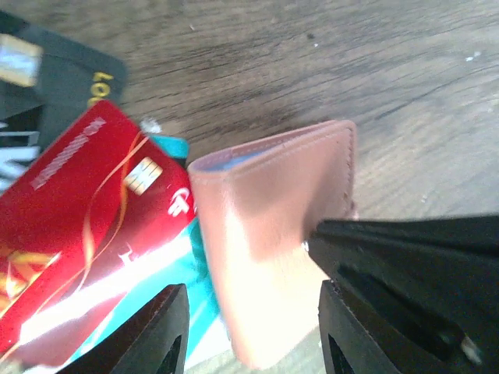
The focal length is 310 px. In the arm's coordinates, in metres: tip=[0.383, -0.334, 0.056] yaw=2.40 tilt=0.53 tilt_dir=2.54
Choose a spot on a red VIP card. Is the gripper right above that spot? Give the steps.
Red VIP card: at (101, 202)
Where the gripper would land: (221, 261)
Error right in the image ~ -0.036 m
Error up in the image ~ 0.026 m
Image right, in the arm's axes = (cos(yaw), sin(yaw)) = (cos(2.40), sin(2.40)) = (-0.737, 0.675)
Image up, in the arm's axes = (-sin(yaw), cos(yaw)) = (-0.675, -0.737)
Move = error right * image right + error up * image up = -0.036 * (-0.737, 0.675) + 0.026 * (-0.675, -0.737) = (0.009, -0.043) m
New position = tip + move = (0.383, -0.334) + (0.009, -0.043) = (0.392, -0.377) m
Distance to move = sqrt(0.009**2 + (-0.043)**2) = 0.044 m
Lined up (within 0.02 m)? 0.044 >= 0.02, so no
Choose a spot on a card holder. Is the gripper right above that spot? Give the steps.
Card holder: at (263, 192)
Where the gripper would land: (221, 261)
Error right in the image ~ 0.016 m
Error up in the image ~ 0.025 m
Image right, in the arm's axes = (cos(yaw), sin(yaw)) = (cos(2.40), sin(2.40)) = (-0.737, 0.675)
Image up, in the arm's axes = (-sin(yaw), cos(yaw)) = (-0.675, -0.737)
Move = error right * image right + error up * image up = 0.016 * (-0.737, 0.675) + 0.025 * (-0.675, -0.737) = (-0.029, -0.008) m
New position = tip + move = (0.383, -0.334) + (-0.029, -0.008) = (0.354, -0.342) m
Distance to move = sqrt((-0.029)**2 + (-0.008)**2) = 0.030 m
Lined up (within 0.02 m)? 0.030 >= 0.02, so no
